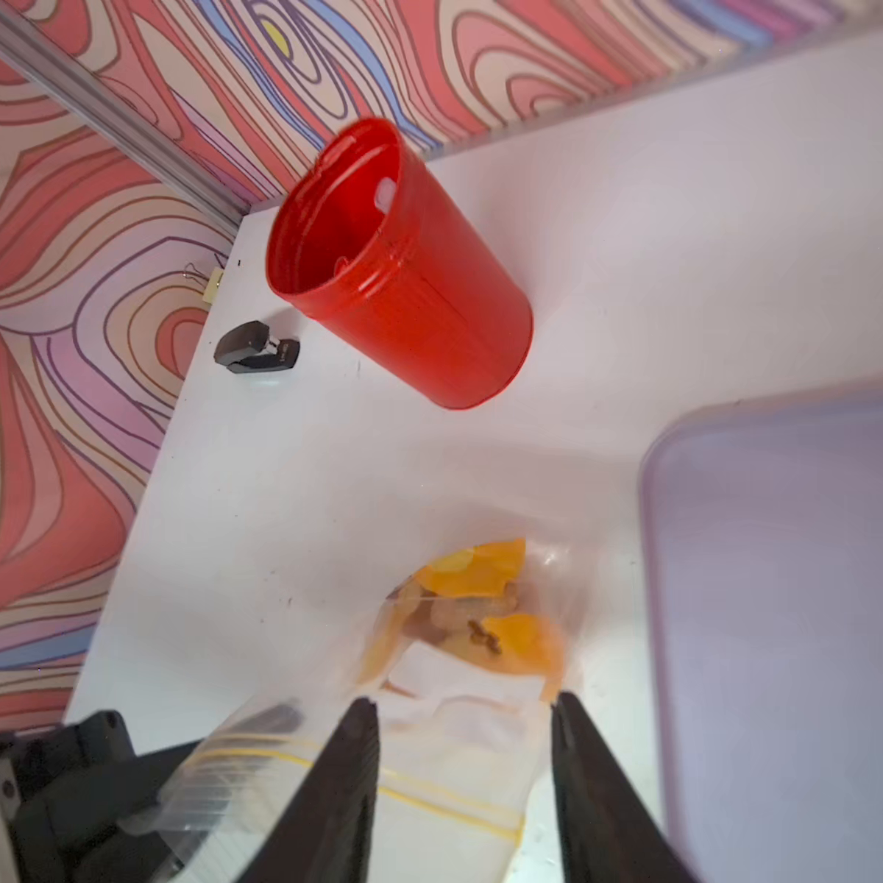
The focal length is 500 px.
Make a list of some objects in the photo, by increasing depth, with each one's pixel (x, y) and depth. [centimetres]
red plastic cup: [477, 359]; 32.8 cm
black stapler: [249, 347]; 47.8 cm

